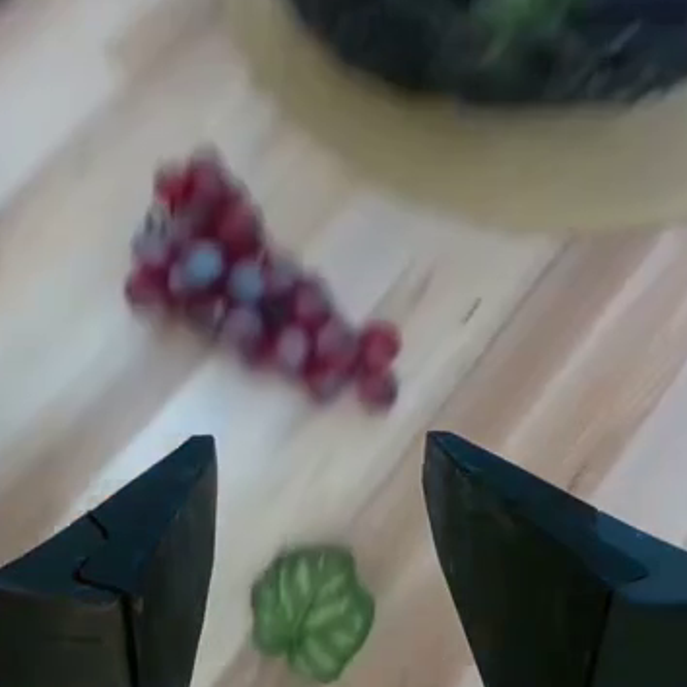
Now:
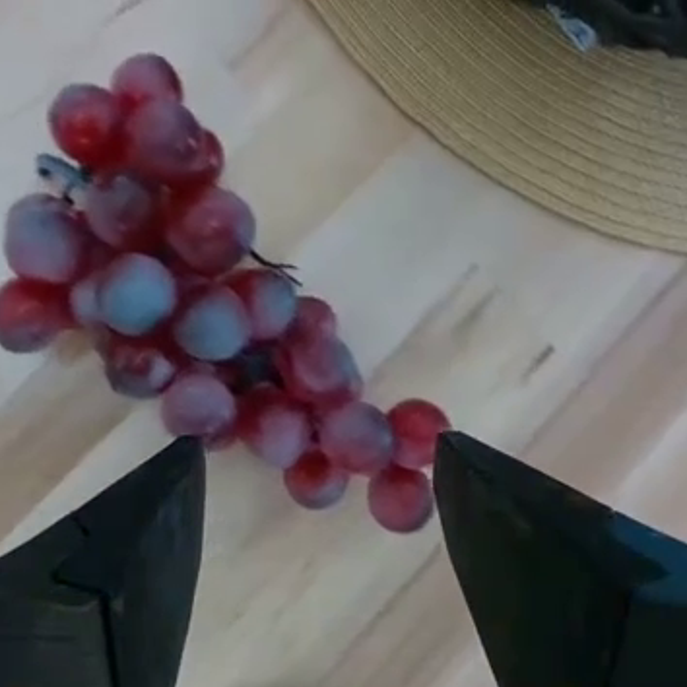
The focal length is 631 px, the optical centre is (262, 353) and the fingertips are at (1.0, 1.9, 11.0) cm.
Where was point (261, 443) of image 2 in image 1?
[282, 352]
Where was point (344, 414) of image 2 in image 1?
[328, 328]
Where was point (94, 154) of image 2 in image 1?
[176, 199]
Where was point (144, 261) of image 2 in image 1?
[204, 245]
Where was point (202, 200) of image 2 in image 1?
[236, 209]
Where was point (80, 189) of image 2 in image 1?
[169, 222]
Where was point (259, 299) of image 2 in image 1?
[273, 263]
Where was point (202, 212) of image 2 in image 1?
[236, 214]
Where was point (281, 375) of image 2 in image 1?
[291, 310]
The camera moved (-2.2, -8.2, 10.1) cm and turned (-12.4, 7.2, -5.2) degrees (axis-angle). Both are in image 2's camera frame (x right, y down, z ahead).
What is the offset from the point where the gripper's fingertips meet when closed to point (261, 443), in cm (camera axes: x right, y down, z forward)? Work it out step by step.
Same point in image 1: (282, 352)
Lens distortion: small
Without the rotation = (282, 352) rotated by (12.4, -7.2, 5.2) degrees = (208, 211)
Shift in y = 211 - 443 = -232 px
Pixels from centre = 211 - 353 = -142 px
Depth = (focal length * move down - pixels from centre * move ahead) / shift = (631 * (-8.2) - (-142) * 10.1) / (-232) = (-5174.2 - (-1434.2)) / (-232) = -3740 / (-232) = 16.1 cm
Right of the camera = (x - centre x) * depth / focal length = (261 - 262) * 16.1 / 631 = 0.0 cm
Down from the camera = (y - centre y) * depth / focal length = (443 - 353) * 16.1 / 631 = 2.3 cm
From the fingertips = (right, down, depth) - fingertips = (0.0, 2.3, 16.1) - (1.0, 1.9, 11.0) = (-1.0, 0.4, 5.1) cm
Is that point where the fingertips would close? no
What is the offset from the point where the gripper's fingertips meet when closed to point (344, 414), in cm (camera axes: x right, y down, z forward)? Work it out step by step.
Same point in image 1: (328, 328)
Lens distortion: small
Without the rotation = (328, 328) rotated by (12.4, -7.2, 5.2) degrees = (257, 191)
Shift in y = 191 - 414 = -223 px
Pixels from centre = 191 - 353 = -162 px
Depth = (focal length * move down - pixels from centre * move ahead) / shift = (631 * (-8.2) - (-162) * 10.1) / (-223) = (-5174.2 - (-1636.2)) / (-223) = -3538 / (-223) = 15.9 cm
Right of the camera = (x - centre x) * depth / focal length = (344 - 262) * 15.9 / 631 = 2.1 cm
Down from the camera = (y - centre y) * depth / focal length = (414 - 353) * 15.9 / 631 = 1.5 cm
From the fingertips = (right, down, depth) - fingertips = (2.1, 1.5, 15.9) - (1.0, 1.9, 11.0) = (1.1, -0.4, 4.9) cm
Is that point where the fingertips would close? no
